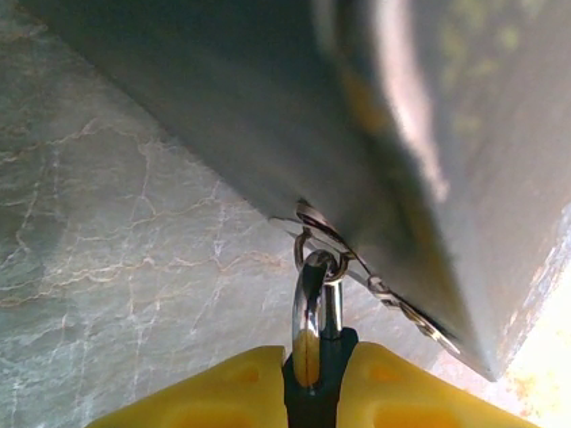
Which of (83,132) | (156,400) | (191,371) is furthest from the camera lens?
(191,371)

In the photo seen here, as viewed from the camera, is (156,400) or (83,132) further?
(83,132)

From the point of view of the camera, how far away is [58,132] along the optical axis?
0.099 meters

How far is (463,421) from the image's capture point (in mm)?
67

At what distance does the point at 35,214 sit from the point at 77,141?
0.017 metres

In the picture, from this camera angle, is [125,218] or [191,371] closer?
[125,218]

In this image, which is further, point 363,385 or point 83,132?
point 83,132

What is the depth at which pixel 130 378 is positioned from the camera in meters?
0.159

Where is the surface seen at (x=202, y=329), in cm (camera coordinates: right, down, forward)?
(-2.7, 3.7, 17.5)

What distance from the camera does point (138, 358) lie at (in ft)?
0.514

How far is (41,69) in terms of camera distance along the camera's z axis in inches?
3.54

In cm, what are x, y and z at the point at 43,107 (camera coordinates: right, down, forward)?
(-4.3, -1.9, 9.4)

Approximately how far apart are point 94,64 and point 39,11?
0.015m

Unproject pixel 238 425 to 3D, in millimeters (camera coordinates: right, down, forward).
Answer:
(-6, 28, 72)

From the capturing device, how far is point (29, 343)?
122 mm

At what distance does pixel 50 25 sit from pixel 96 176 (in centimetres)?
3.5

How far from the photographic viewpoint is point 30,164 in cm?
9.8

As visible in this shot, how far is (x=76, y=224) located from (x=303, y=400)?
0.065m

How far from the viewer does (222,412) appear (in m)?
0.073

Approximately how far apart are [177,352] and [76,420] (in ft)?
0.111

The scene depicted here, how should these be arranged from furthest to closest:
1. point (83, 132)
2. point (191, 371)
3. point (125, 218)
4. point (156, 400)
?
1. point (191, 371)
2. point (125, 218)
3. point (83, 132)
4. point (156, 400)

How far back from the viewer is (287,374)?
0.082m

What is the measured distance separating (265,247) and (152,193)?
6.0 cm
